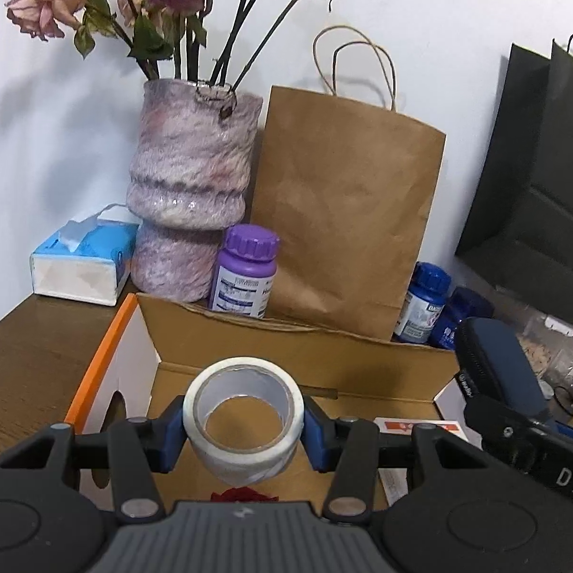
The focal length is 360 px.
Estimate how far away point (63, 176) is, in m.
0.459
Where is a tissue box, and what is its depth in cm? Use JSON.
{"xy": [92, 273], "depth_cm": 34.9}
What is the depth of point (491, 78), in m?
0.299
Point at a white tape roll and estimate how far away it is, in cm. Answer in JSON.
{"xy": [243, 376], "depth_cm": 15.0}
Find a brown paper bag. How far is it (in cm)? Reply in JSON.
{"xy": [348, 172], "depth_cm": 34.3}
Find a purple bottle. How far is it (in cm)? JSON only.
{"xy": [245, 264], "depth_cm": 35.5}
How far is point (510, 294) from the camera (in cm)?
32.8
